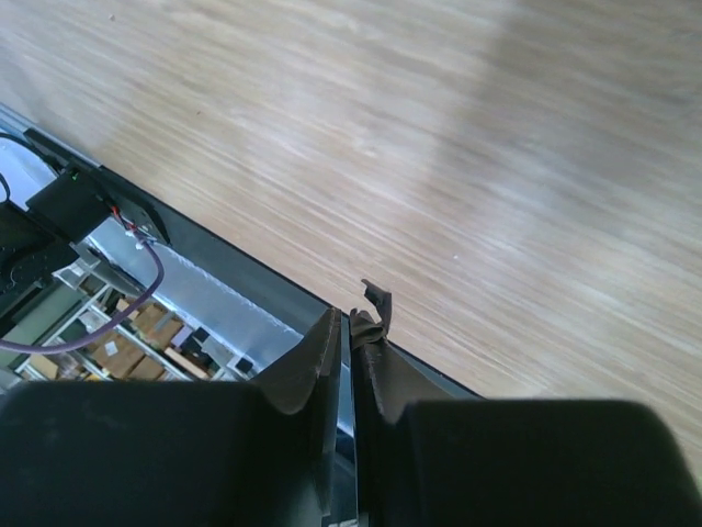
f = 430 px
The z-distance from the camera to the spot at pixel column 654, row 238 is 13 cm.
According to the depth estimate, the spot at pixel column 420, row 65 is 13 cm from the camera.
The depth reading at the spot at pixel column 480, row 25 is 11 cm.
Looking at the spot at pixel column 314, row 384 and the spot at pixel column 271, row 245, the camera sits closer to the spot at pixel column 314, row 384.
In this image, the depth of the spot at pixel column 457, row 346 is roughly 27 cm.
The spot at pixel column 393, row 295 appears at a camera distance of 27 cm.
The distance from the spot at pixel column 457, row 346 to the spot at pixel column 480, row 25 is 20 cm.
